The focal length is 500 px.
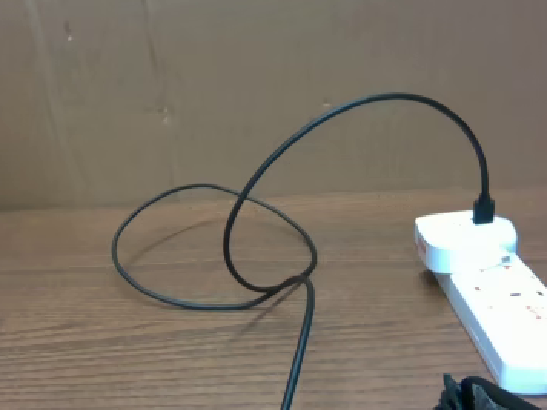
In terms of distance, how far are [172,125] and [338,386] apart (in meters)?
0.39

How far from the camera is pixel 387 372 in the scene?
0.35m

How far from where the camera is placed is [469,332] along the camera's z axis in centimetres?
38.1

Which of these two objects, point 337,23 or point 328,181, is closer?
point 337,23

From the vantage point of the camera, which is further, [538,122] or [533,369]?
[538,122]

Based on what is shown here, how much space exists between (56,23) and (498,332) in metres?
0.55

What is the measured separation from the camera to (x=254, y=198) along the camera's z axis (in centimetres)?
63.6

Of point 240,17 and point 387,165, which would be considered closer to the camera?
point 240,17

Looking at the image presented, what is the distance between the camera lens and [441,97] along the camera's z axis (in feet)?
1.90

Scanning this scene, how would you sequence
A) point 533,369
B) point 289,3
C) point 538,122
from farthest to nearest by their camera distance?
point 538,122 → point 289,3 → point 533,369

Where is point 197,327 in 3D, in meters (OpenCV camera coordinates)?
(-0.063, 0.101, 0.404)

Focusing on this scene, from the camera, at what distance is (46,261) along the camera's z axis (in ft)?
1.71

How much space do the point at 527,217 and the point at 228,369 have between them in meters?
0.36

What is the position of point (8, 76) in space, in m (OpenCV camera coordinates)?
(-0.335, -0.164, 0.597)

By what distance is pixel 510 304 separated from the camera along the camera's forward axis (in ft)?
1.22

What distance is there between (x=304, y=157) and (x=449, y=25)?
0.676ft

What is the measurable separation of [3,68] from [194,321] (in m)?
0.42

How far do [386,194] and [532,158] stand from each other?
16.3 cm

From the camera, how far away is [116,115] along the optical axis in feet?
2.00

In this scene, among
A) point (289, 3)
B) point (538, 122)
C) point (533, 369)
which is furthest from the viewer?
point (538, 122)

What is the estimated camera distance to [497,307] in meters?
0.37

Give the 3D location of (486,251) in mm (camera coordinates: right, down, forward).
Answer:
(162, 36, 406)

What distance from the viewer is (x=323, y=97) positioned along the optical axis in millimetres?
586
